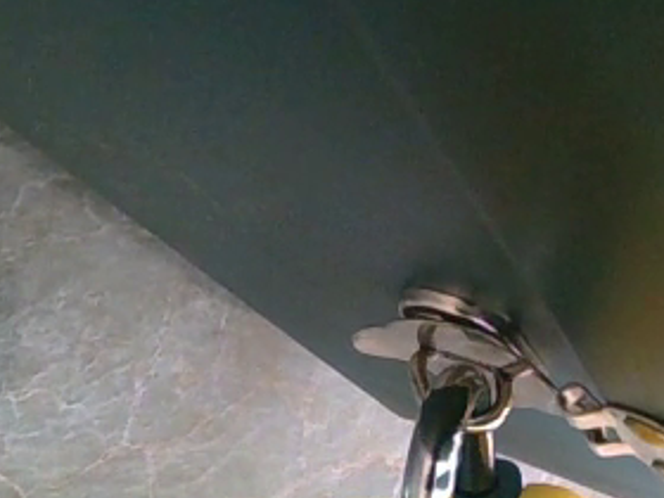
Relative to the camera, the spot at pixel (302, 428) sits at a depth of 196 mm.
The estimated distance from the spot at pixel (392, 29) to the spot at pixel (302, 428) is 148 mm.
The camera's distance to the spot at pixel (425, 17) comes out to 54 mm.
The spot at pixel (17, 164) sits 122 mm from the camera.
